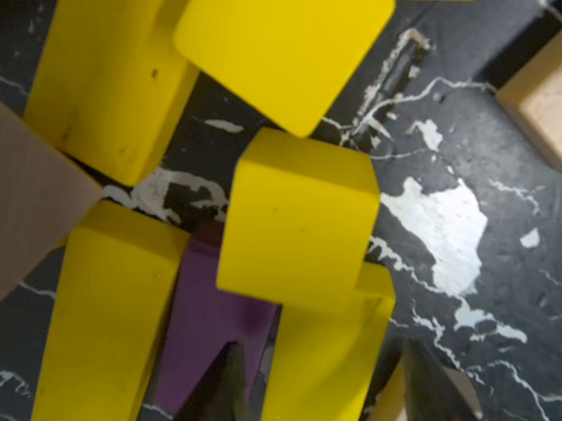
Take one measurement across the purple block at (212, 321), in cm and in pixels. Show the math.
Physical size ~ 2.8 cm
Edges: (170, 311), (268, 336)
Size in the image = sqrt((268 - 170)**2 + (336 - 311)**2) = 101 px
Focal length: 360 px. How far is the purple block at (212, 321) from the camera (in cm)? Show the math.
Depth = focal length * physical size / size in the image = 360 * 2.8 / 101 = 10.0 cm
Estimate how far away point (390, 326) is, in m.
0.119
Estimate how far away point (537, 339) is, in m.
0.119
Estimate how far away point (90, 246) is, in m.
0.093
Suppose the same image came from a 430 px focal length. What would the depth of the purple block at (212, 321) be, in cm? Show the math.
Depth = focal length * physical size / size in the image = 430 * 2.8 / 101 = 11.9 cm
